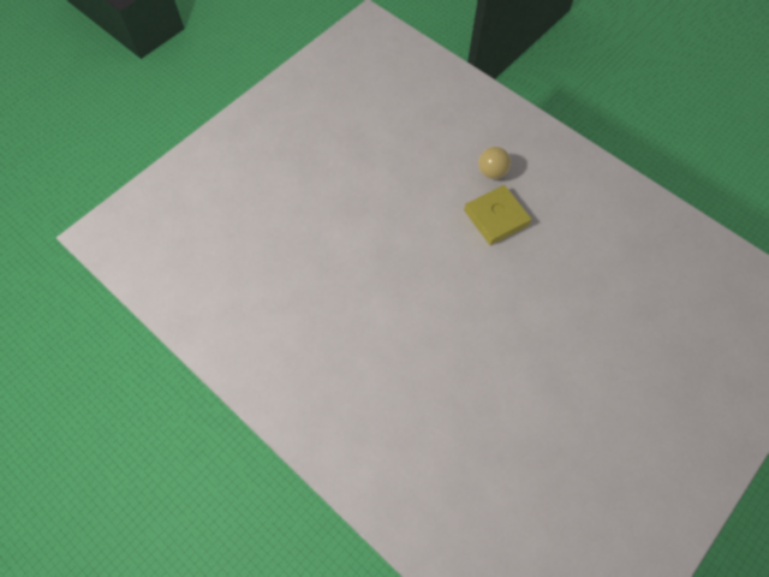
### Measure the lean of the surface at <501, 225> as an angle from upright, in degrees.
89

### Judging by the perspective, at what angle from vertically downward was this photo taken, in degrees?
26

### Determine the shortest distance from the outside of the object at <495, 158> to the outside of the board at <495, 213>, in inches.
0.6

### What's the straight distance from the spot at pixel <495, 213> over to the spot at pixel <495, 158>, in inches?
3.4

